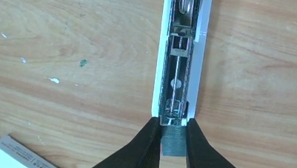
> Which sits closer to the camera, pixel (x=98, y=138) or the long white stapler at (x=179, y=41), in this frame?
The long white stapler at (x=179, y=41)
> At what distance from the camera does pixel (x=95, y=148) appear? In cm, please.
Around 24.4cm
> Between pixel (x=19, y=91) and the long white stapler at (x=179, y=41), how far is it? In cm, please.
Around 13.1cm
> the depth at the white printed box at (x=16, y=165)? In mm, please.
Around 239mm
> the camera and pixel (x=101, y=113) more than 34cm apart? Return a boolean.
False
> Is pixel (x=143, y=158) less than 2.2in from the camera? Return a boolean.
False
